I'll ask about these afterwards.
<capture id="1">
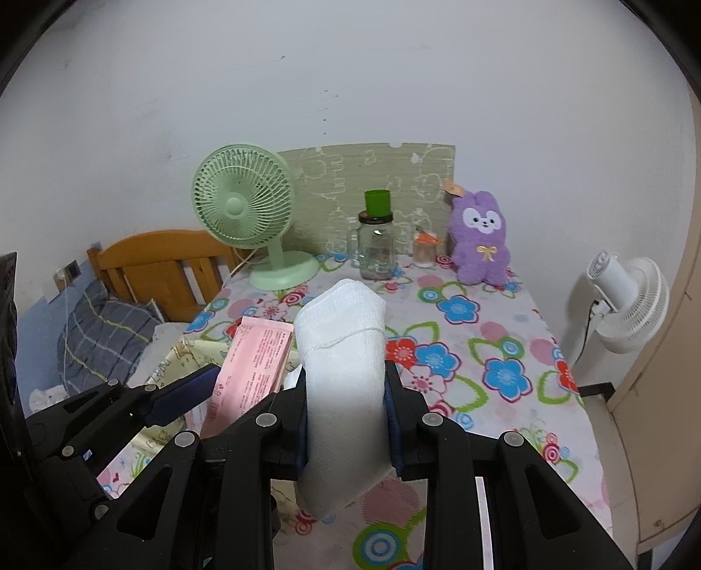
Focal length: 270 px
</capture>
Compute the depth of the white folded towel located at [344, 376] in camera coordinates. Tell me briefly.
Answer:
That's 9.5 centimeters.
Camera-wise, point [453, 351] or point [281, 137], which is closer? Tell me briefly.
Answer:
It looks like point [453, 351] is nearer.
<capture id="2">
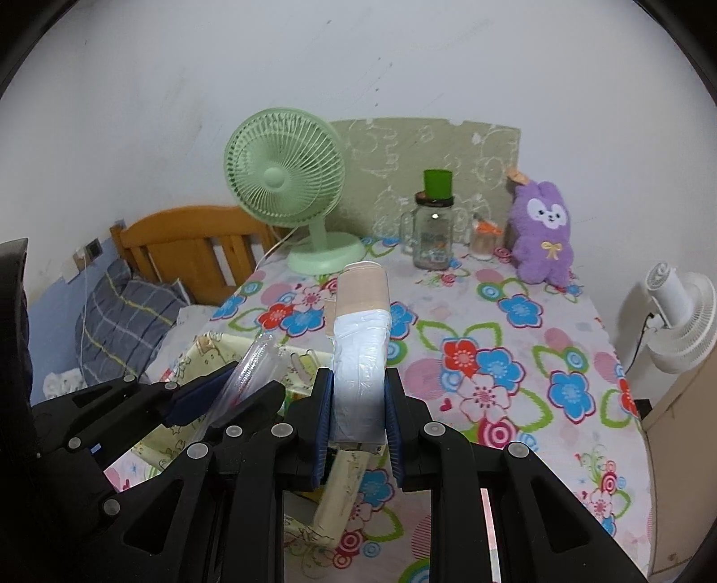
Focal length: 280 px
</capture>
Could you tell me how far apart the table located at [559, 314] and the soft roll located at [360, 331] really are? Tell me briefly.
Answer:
It's about 42.9 centimeters.
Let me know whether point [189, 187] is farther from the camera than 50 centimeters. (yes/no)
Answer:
yes
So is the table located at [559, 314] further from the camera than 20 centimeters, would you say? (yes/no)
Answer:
yes
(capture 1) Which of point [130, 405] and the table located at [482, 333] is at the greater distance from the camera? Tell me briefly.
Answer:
The table located at [482, 333] is farther.
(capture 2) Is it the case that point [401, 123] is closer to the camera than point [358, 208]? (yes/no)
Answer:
yes
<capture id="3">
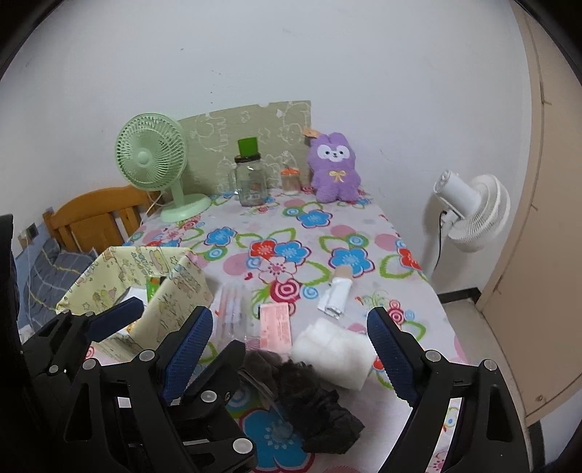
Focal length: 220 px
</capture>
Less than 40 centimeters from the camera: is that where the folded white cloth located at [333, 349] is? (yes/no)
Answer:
yes
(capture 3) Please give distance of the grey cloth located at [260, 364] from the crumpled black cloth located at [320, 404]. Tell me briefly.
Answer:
My estimate is 6.9 centimeters.
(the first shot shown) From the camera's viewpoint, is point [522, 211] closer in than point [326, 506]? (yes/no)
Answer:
no
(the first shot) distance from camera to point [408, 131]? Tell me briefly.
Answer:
It's about 51.2 centimeters away.
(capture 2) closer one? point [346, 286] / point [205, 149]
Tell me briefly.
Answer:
Should be point [346, 286].
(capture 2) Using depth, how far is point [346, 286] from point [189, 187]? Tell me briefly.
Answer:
82.8 centimeters or so.
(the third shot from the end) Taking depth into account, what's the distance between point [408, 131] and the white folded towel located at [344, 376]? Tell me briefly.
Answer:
Roughly 59.9 centimeters in a straight line.
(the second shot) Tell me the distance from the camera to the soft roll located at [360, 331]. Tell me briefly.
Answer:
I'd estimate 12.2 centimeters.
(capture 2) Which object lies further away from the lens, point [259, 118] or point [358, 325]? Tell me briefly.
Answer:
Point [259, 118], by depth.
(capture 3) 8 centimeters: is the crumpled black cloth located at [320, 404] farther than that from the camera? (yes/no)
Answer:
yes
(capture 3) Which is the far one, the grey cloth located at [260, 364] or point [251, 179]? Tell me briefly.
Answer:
Looks like point [251, 179].
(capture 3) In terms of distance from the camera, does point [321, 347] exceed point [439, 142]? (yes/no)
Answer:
no
